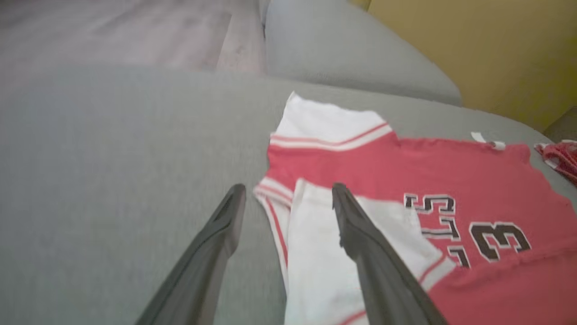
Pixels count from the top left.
Input: Measure the straight-line distance from the folded white sleeve near (x=315, y=253) to pixel (x=163, y=190). Use cm. No need to be exact. Number only.
Output: 14
Input: camera to the folded white sleeve near (x=315, y=253) distance pls
Use cm. No need to be exact. Number only.
Output: 18
Input: Pixel (x=386, y=98) — depth in cm? No need to be exact. Number only.
Output: 41
Input: What depth does the camera see pixel (x=364, y=143) at in cm? No need to be exact. Number only.
Output: 28
Input: Depth estimate for pixel (x=397, y=161), please. Use cm. No need to be exact. Number only.
Output: 27
Input: Looking at this photo, what's the depth of pixel (x=125, y=171) in cm? No need to be exact. Number only.
Output: 20
